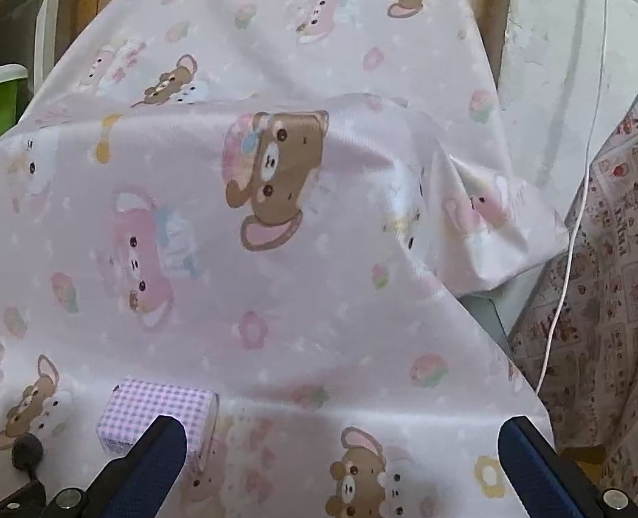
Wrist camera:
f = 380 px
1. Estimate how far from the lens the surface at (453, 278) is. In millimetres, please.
286 millimetres
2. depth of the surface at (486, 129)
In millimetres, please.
300 millimetres
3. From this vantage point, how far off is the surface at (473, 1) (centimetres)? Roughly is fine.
33 centimetres
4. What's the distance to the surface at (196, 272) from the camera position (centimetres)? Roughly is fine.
22 centimetres
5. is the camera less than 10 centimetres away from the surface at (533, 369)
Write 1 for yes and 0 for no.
0
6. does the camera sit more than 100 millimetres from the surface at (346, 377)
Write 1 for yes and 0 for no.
1
